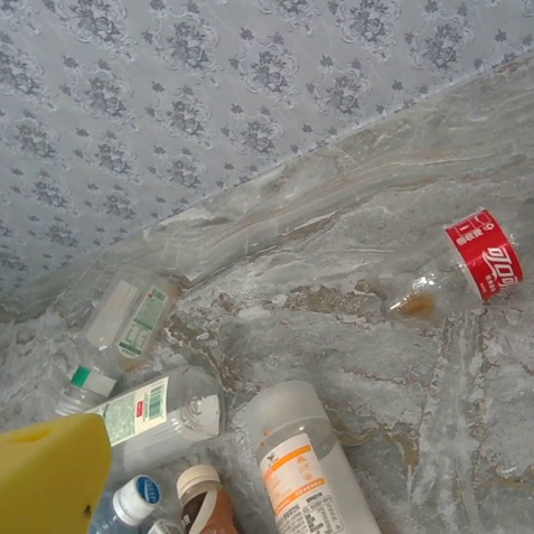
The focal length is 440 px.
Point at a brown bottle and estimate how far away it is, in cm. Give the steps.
Pixel: (207, 514)
Endpoints: (180, 504), (230, 497)
Span in the image = sqrt((230 - 180)^2 + (504 - 497)^2) = 50 px
True span: about 3.6 cm
Distance = focal length * true span / span in the image = 440 * 3.6 / 50 = 31.7 cm
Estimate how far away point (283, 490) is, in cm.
26.8
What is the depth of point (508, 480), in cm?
26.5
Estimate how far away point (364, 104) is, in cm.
51.1
